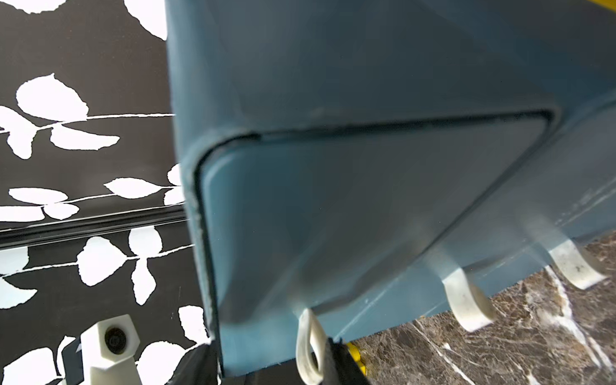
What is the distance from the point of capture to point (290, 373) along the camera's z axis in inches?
22.65

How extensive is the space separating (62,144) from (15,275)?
12.93 inches

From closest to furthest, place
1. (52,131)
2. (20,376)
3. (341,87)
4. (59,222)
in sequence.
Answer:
(341,87)
(52,131)
(20,376)
(59,222)

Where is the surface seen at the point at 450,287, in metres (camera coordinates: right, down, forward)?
(0.065, 0.041, 0.143)

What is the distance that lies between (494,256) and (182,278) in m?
0.608

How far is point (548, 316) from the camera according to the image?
0.227 metres

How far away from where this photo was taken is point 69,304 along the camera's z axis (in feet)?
1.669

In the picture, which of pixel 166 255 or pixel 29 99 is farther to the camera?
pixel 166 255

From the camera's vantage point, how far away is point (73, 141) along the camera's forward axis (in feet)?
1.269

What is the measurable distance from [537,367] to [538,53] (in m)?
0.254

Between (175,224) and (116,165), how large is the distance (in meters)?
0.212

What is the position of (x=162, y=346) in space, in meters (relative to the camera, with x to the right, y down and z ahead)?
(-0.299, 0.295, 0.541)

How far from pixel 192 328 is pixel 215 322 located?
0.586m

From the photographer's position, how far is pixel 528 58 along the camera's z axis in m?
0.070

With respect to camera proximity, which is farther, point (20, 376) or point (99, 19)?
point (20, 376)

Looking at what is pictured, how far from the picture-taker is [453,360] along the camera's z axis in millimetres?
311

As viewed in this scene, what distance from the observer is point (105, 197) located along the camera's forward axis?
1.756 feet

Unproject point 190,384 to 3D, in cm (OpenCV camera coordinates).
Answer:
(-3.0, 4.5, 6.8)

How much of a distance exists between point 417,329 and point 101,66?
0.483 meters

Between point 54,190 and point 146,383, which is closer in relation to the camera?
point 54,190

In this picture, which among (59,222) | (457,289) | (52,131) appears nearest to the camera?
(457,289)

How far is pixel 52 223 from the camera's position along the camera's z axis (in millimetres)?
532

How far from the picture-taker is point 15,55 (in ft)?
0.878
